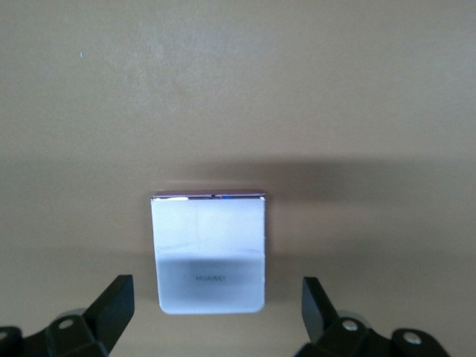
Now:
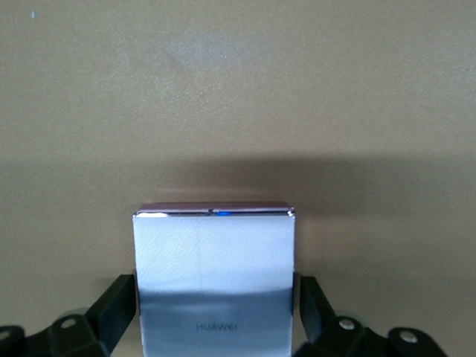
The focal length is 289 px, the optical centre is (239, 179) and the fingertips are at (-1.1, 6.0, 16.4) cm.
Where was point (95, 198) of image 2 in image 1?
[121, 185]
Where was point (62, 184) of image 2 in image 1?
[98, 175]
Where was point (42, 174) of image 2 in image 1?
[83, 168]
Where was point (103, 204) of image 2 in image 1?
[127, 191]
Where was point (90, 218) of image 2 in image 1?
[118, 200]
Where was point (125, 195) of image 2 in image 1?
[143, 184]
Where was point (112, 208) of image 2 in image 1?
[134, 194]
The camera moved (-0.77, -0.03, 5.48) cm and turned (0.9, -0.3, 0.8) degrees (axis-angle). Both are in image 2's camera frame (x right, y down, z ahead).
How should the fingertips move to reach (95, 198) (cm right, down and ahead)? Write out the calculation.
In image 1: (121, 185)
Lens distortion: small
Corrected for the turn = (121, 185) rotated by (-0.9, 0.3, -0.8) degrees = (123, 191)
Disparity in x = 123 - 95 = 28 px
Pixels from centre = 123 - 239 = -116 px
Depth = (focal length * move right - pixels from centre * move ahead) / disparity = (289 * (-0.77) - (-116) * 5.48) / 28 = (-222.53 - (-635.68)) / 28 = 413.15 / 28 = 14.8 cm
Right of the camera = (x - centre x) * depth / focal length = (95 - 239) * 14.8 / 289 = -7.4 cm
Down from the camera = (y - centre y) * depth / focal length = (198 - 179) * 14.8 / 289 = 1.0 cm
From the fingertips = (right, down, depth) - fingertips = (-7.4, 1.0, 14.8) - (-1.1, 6.0, 16.4) = (-6.3, -5.0, -1.6) cm
Would the fingertips close on that exact spot? no
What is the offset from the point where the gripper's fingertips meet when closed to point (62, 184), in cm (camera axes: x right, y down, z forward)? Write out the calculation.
In image 1: (98, 175)
Lens distortion: small
Corrected for the turn = (98, 175) rotated by (-0.9, 0.3, -0.8) degrees = (100, 181)
Disparity in x = 100 - 62 = 38 px
Pixels from centre = 100 - 239 = -139 px
Depth = (focal length * move right - pixels from centre * move ahead) / disparity = (289 * (-0.77) - (-139) * 5.48) / 38 = (-222.53 - (-761.72)) / 38 = 539.19 / 38 = 14.2 cm
Right of the camera = (x - centre x) * depth / focal length = (62 - 239) * 14.2 / 289 = -8.7 cm
Down from the camera = (y - centre y) * depth / focal length = (184 - 179) * 14.2 / 289 = 0.2 cm
From the fingertips = (right, down, depth) - fingertips = (-8.7, 0.2, 14.2) - (-1.1, 6.0, 16.4) = (-7.6, -5.8, -2.2) cm
Would the fingertips close on that exact spot? no
